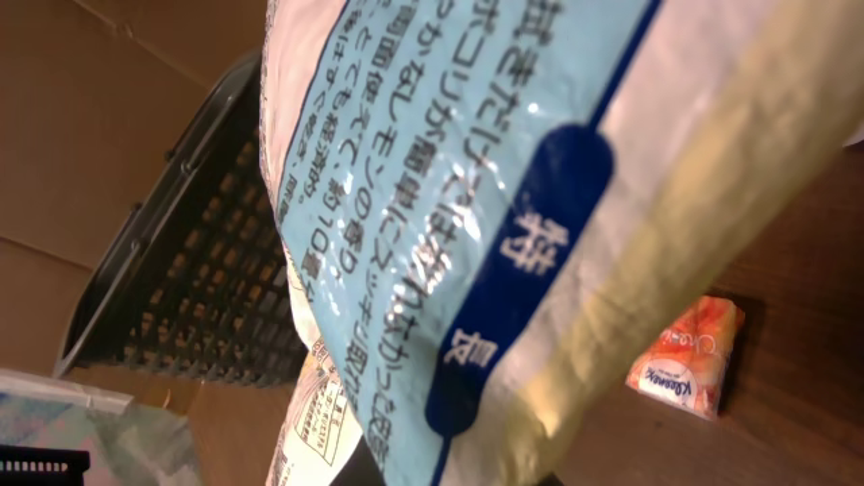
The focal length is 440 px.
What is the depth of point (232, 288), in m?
0.520
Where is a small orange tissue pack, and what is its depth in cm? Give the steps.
Pixel: (679, 370)
Opposite edges: (669, 402), (711, 297)
Span in pixels = sqrt((711 - 669)^2 + (402 - 297)^2) = 113 px
Physical span: about 7.3 cm
Depth = focal length * physical span / span in pixels = 440 * 7.3 / 113 = 28.4 cm
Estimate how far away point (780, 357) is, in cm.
26.8
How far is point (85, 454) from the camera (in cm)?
36.6
